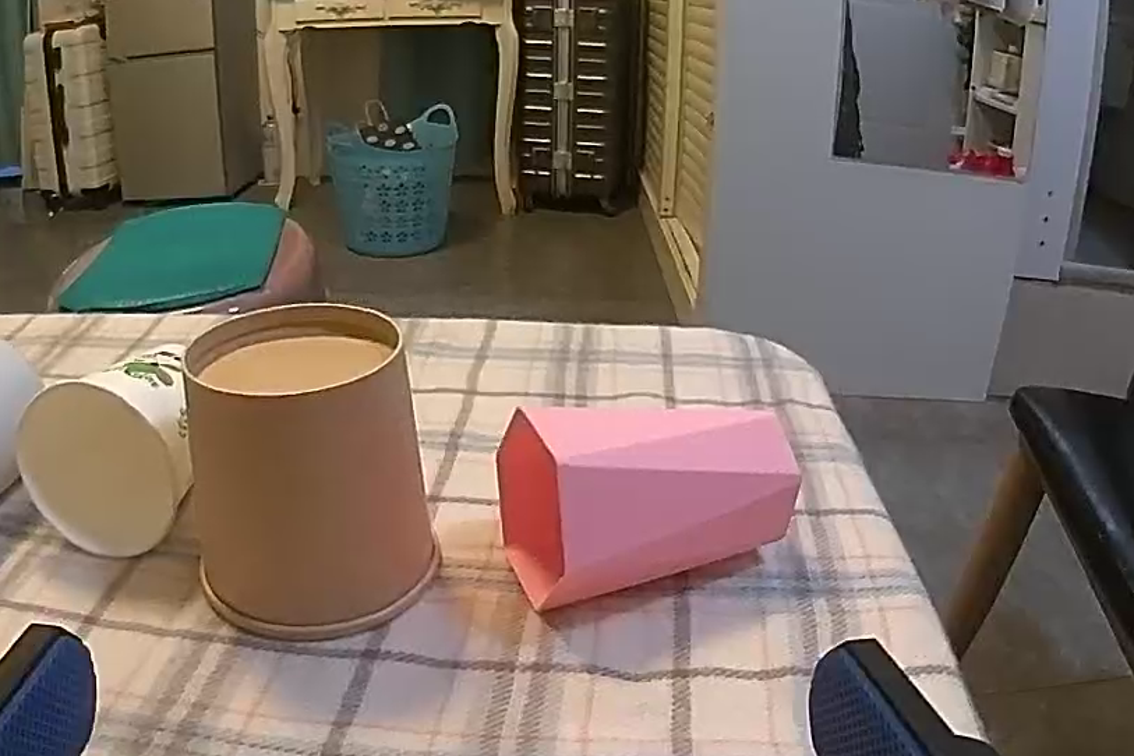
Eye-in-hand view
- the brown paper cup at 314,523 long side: 11.7 centimetres.
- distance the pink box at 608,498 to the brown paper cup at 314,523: 9.1 centimetres.
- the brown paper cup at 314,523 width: 7.3 centimetres.
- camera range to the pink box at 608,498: 26.2 centimetres.
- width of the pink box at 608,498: 5.7 centimetres.
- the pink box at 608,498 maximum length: 10.6 centimetres.
